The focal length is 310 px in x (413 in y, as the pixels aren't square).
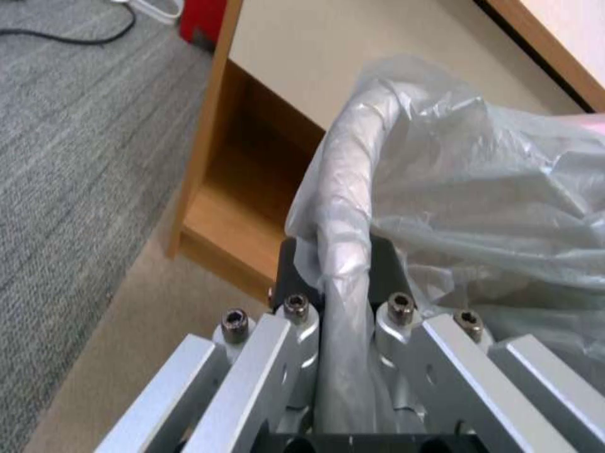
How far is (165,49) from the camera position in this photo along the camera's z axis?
733 millimetres

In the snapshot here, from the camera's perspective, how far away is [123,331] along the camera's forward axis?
1.292 feet

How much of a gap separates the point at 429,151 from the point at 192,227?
1.241ft

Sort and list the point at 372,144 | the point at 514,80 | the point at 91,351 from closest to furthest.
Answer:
the point at 372,144 < the point at 514,80 < the point at 91,351

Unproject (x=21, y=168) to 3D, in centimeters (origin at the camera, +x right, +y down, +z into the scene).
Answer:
(-39.7, -6.1, 43.1)

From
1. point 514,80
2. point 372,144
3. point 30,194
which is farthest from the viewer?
point 30,194

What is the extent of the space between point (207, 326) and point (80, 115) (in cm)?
35.7

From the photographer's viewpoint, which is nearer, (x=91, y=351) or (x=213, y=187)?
(x=91, y=351)

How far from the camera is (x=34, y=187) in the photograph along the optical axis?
428 mm

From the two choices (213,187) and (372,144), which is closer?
(372,144)

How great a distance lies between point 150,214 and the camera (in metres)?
0.498

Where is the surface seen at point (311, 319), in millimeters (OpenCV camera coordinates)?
(3, 22, 95)

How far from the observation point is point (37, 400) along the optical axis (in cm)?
32.5

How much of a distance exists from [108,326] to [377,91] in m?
0.411

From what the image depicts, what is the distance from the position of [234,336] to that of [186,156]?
560 millimetres

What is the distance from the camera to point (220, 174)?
517 mm

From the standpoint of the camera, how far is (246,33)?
0.950ft

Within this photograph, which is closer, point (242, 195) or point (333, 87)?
point (333, 87)

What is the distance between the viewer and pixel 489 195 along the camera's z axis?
135 millimetres

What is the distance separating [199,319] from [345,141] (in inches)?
16.05

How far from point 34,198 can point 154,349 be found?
231 mm

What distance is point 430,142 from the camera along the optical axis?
0.405 ft

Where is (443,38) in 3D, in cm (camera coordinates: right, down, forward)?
(12.3, -12.3, 26.5)
